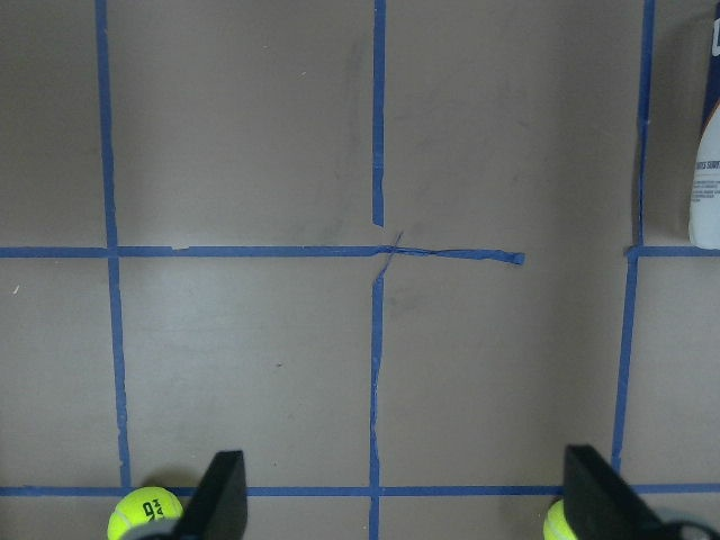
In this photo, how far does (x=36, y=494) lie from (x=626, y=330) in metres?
0.601

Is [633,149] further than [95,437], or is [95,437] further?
[95,437]

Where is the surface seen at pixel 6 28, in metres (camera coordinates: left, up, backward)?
(0.311, 0.213, -0.453)

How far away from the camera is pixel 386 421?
51.0 cm

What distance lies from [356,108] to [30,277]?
33.9 centimetres

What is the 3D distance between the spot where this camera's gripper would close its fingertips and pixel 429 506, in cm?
40.8

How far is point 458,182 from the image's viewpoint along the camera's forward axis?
477mm

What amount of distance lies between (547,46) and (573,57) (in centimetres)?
2.5

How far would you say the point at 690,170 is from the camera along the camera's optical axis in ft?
1.566

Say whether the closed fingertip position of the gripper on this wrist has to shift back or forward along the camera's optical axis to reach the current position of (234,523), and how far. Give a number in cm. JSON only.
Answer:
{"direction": "back", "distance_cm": 2.7}

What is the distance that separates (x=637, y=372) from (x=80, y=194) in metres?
0.550

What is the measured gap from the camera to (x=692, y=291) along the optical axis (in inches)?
19.43

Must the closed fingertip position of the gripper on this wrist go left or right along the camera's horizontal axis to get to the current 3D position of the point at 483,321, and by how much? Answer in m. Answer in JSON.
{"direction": "right", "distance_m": 0.103}

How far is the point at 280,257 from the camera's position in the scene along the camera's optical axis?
0.485 m

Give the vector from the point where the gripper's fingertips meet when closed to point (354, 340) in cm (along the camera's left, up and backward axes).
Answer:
(1.8, -0.7, -33.7)

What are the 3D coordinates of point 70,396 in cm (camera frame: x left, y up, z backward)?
(28.1, -12.0, -50.3)

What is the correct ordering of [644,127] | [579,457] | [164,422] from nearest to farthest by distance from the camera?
[579,457]
[644,127]
[164,422]

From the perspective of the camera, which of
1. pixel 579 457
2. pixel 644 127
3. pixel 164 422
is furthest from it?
pixel 164 422

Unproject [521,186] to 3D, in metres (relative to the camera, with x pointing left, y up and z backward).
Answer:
(-0.146, 0.078, -0.478)

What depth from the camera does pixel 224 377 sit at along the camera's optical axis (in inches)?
19.75

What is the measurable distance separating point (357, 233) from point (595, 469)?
369mm

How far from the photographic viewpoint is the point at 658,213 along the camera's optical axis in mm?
483

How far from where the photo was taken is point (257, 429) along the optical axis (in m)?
0.510

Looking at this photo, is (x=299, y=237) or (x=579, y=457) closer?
(x=579, y=457)

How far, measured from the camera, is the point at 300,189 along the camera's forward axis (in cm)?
47.6

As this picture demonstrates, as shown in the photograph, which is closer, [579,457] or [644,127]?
[579,457]

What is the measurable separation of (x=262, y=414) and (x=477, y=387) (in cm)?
21.0
